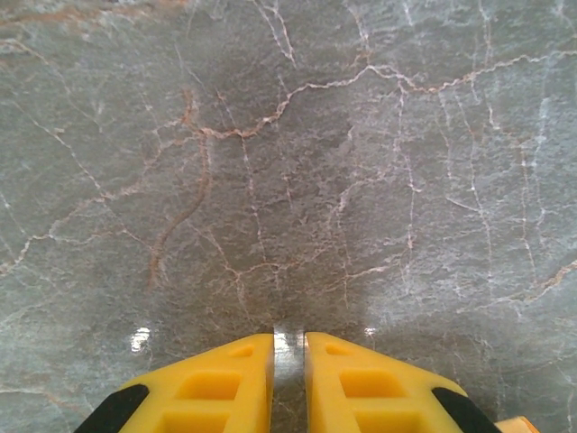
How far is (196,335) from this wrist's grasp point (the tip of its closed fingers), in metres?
0.024

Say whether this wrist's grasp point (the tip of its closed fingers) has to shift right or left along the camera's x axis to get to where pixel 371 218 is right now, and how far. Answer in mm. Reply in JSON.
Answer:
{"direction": "right", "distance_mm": 19}

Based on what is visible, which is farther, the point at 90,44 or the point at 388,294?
the point at 388,294

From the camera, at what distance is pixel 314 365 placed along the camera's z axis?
7.2 centimetres

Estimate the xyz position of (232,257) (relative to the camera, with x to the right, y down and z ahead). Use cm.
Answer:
(-1.2, 1.0, 8.5)

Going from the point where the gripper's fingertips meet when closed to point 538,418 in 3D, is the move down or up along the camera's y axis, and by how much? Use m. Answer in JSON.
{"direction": "down", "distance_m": 0.025}

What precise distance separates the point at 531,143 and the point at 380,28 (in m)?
0.044

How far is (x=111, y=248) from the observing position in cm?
8.2

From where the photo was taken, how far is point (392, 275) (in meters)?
0.088

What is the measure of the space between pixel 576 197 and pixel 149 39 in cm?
10.3

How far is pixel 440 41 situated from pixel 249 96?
4.1cm

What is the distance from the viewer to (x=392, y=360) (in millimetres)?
74

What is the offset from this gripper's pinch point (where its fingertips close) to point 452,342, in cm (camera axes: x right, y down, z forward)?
(4.4, -0.1, 0.2)

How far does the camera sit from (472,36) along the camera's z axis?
0.073 m

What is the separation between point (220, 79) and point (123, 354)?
0.237ft

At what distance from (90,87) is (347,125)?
0.054m

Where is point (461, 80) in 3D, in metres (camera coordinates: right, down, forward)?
(0.038, -0.029, 0.076)

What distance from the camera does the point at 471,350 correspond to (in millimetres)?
97

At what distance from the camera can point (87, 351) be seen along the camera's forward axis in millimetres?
90

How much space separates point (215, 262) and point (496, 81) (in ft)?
0.244

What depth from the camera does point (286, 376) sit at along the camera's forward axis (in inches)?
3.77

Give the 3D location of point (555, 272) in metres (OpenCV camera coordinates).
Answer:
(0.070, 0.014, 0.091)

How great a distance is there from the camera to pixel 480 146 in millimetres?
80
